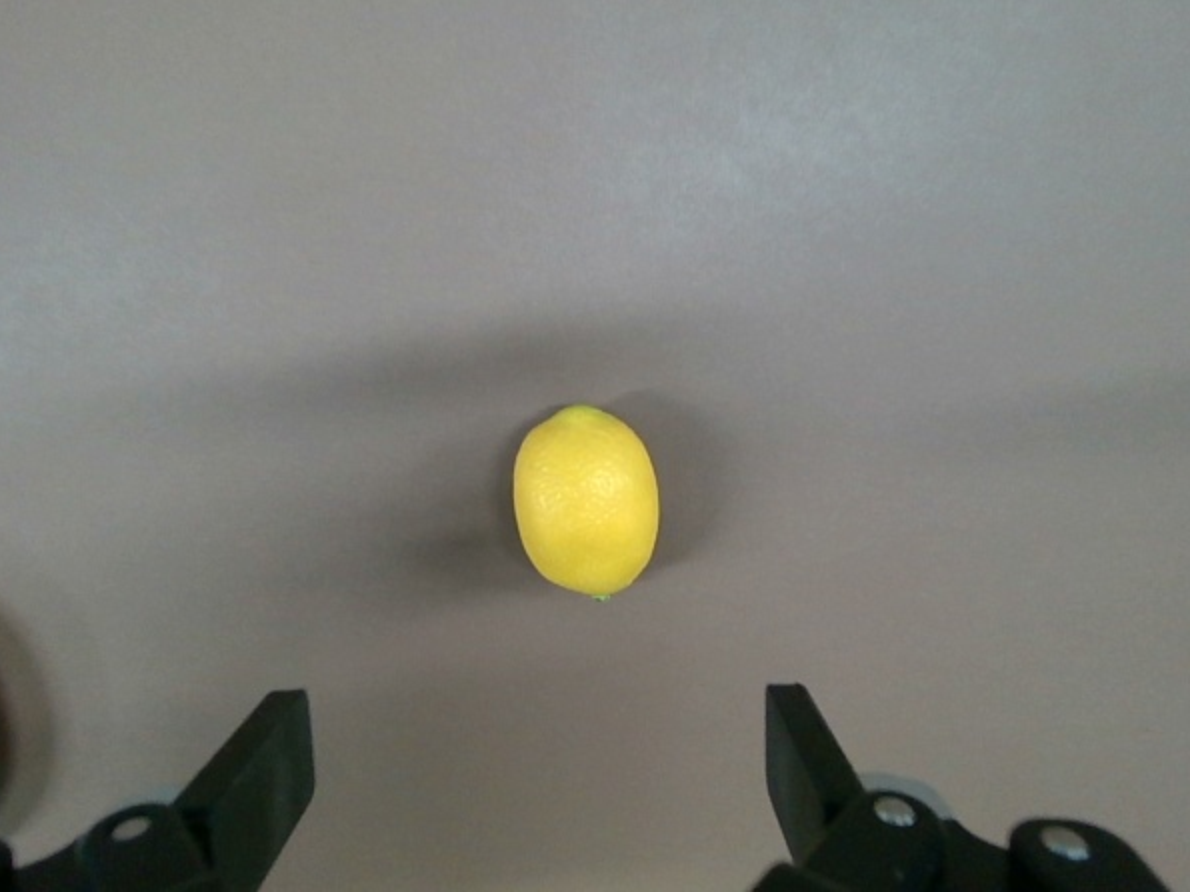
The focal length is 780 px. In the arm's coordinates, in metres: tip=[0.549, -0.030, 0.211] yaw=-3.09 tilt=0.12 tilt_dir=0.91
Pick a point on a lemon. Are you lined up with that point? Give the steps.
Lemon: at (589, 511)
Where the gripper would land: (592, 472)
Error right in the picture ≈ -0.001 m
Error up in the picture ≈ -0.017 m
Picture right, in the arm's axes = (cos(yaw), sin(yaw)) = (cos(-3.09), sin(-3.09)) = (-0.999, -0.052)
Picture up, in the arm's axes = (-sin(yaw), cos(yaw)) = (0.052, -0.999)
Move = error right * picture right + error up * picture up = -0.001 * (-0.999, -0.052) + (-0.017) * (0.052, -0.999) = (0.000, 0.017) m
Goal = tip + move = (0.549, -0.030) + (0.000, 0.017) = (0.549, -0.013) m
Length of the move = sqrt(0.000^2 + 0.017^2) = 0.017 m
Lined up (within 0.02 m)? 0.017 < 0.02, so yes
